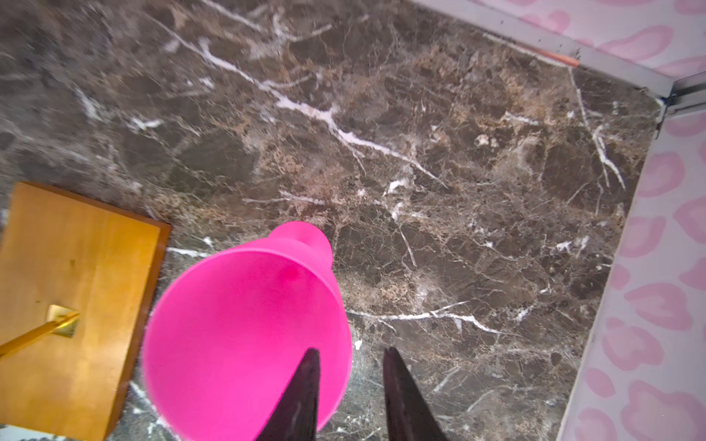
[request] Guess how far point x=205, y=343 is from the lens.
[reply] 4.9 inches
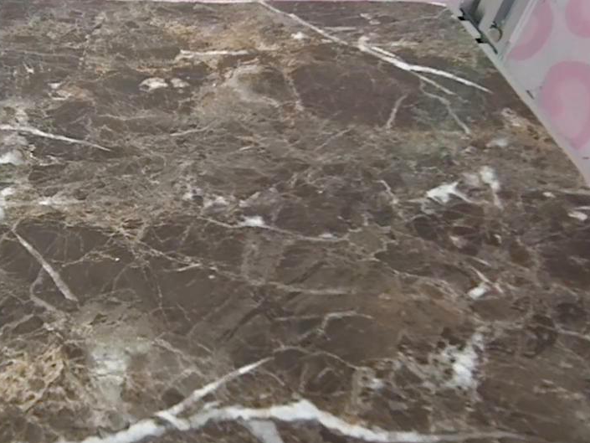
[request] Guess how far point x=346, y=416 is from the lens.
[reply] 8.3 inches
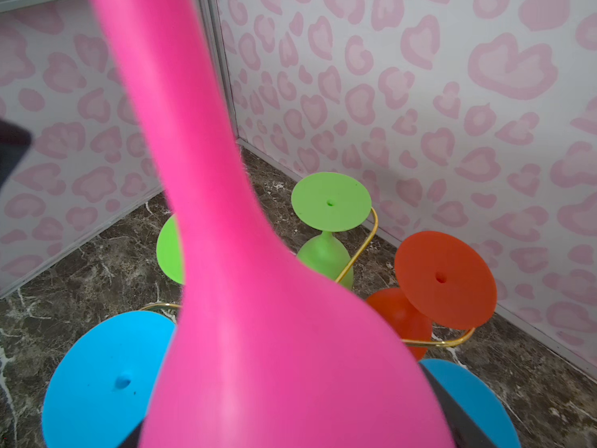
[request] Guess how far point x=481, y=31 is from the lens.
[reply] 13.7 inches
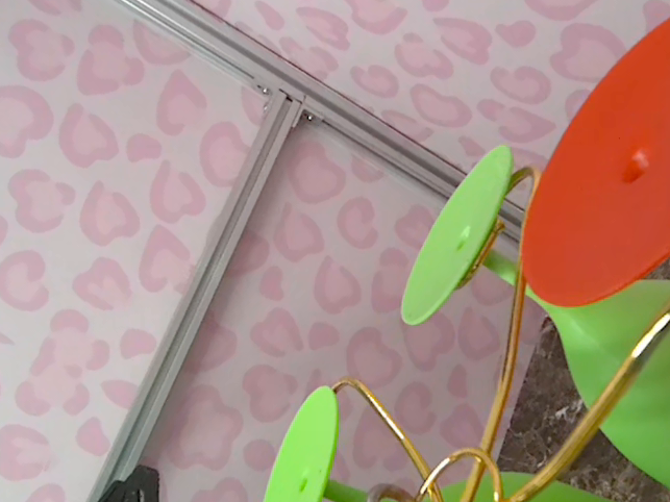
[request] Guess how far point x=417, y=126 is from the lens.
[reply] 32.9 inches
